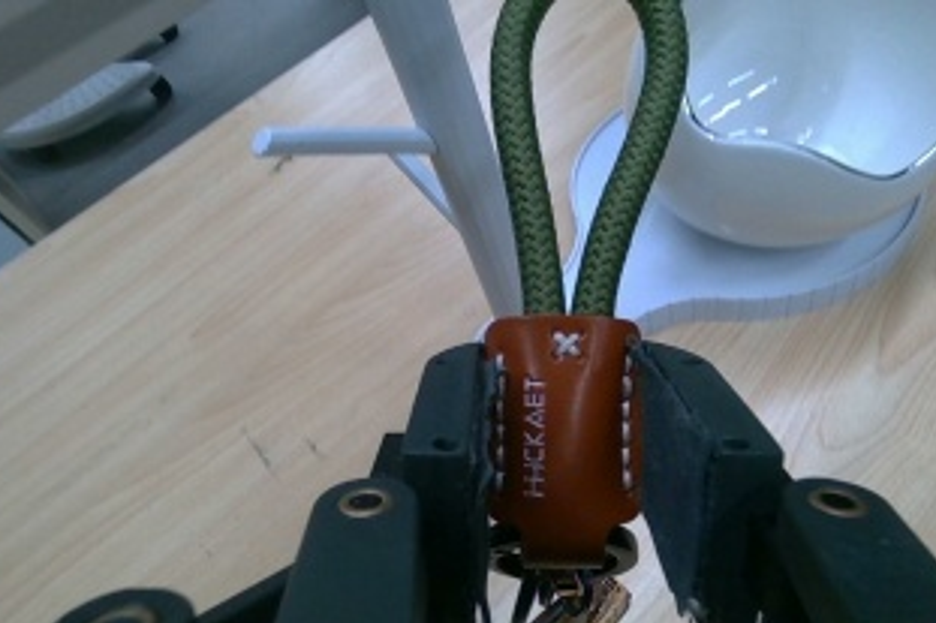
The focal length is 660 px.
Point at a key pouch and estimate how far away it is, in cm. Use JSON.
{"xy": [564, 446], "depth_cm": 9.0}
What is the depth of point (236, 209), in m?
0.42
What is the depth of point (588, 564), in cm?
9.1
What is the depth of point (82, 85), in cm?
167.5
